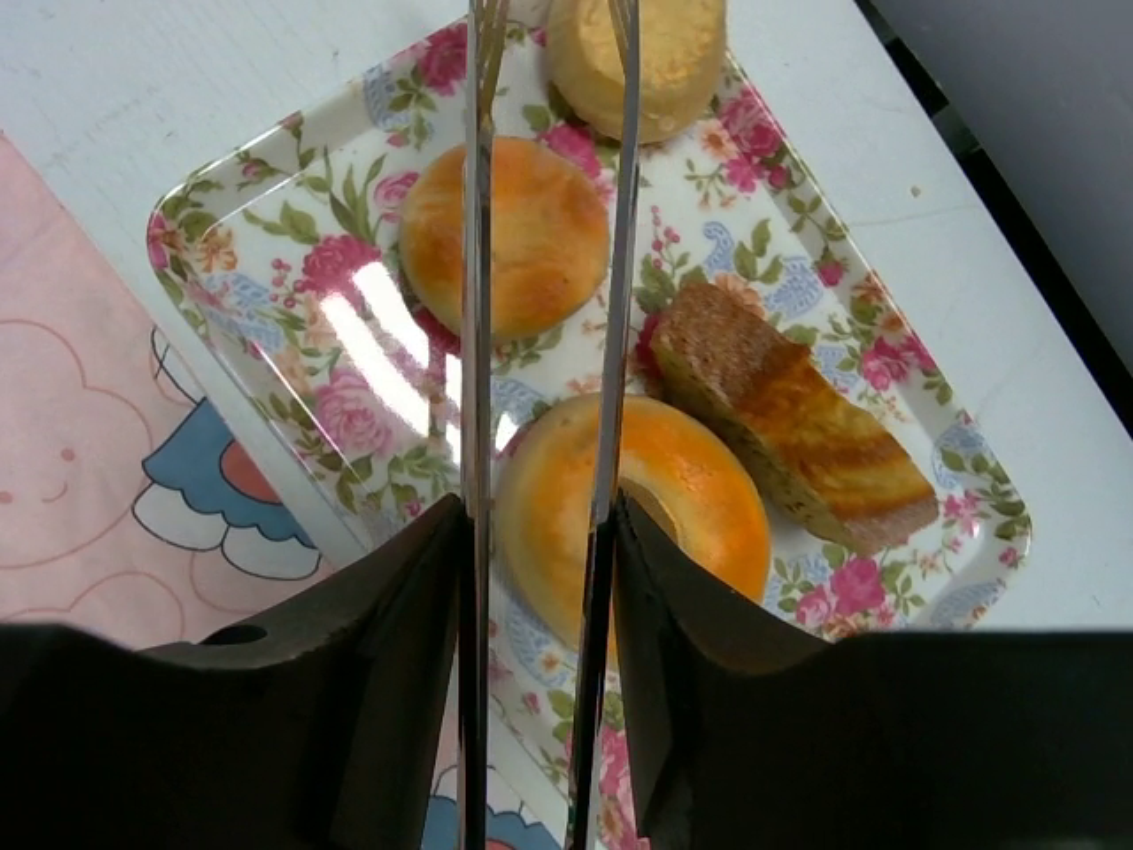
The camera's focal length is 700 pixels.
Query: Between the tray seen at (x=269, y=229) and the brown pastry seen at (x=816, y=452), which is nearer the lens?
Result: The brown pastry
